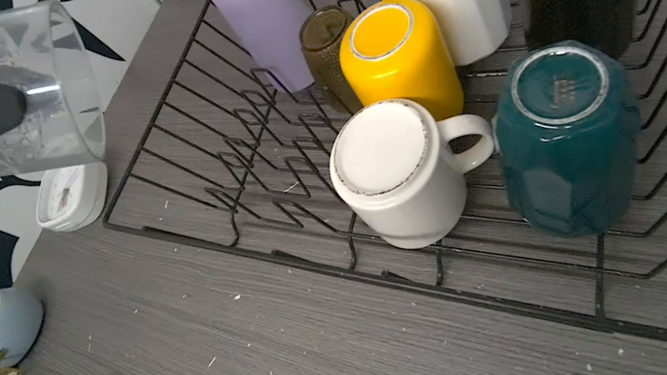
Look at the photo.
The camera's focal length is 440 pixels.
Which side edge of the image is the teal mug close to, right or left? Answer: Right
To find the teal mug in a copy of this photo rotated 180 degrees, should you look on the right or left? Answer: Left
